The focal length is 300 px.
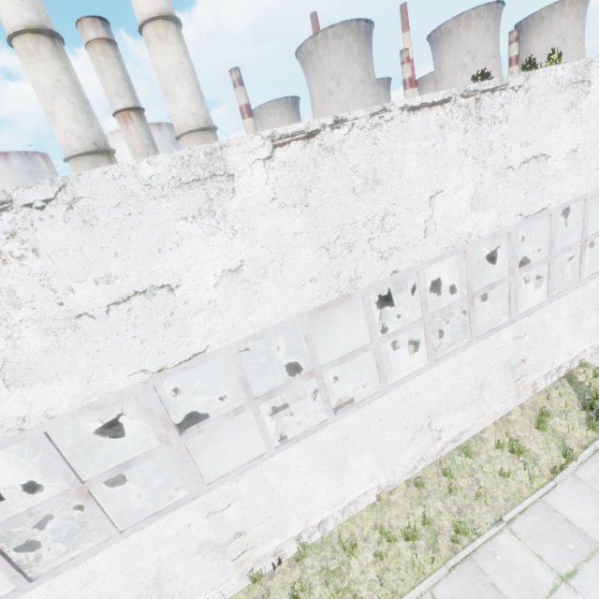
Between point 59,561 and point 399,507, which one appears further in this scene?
point 399,507

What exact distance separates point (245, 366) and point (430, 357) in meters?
9.38

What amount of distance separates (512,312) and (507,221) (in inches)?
90.8

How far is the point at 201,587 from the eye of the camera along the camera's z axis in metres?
5.75

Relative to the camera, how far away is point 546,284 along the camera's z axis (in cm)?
773

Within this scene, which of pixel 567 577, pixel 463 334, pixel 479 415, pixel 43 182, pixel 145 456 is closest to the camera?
pixel 43 182

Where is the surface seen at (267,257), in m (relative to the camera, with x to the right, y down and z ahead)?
(-0.50, -0.65, 4.65)

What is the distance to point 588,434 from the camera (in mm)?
7059

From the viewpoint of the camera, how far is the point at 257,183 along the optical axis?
4332 mm

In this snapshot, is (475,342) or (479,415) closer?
(475,342)

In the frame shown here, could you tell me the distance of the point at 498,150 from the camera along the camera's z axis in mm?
5879

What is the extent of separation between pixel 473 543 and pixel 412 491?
147cm

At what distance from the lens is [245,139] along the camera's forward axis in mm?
4129

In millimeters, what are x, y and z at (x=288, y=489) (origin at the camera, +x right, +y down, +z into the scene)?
(-215, 3803, 5980)

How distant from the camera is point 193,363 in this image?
183 inches

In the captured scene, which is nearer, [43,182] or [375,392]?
[43,182]

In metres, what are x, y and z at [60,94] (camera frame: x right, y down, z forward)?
(-13.76, -11.77, 17.23)

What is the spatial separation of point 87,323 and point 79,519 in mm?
8437

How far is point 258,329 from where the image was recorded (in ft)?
16.1

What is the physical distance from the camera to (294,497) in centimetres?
609

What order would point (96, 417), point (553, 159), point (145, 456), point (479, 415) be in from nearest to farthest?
point (145, 456)
point (553, 159)
point (479, 415)
point (96, 417)

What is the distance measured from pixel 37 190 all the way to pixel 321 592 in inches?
313

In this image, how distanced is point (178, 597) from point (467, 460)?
6.69 metres
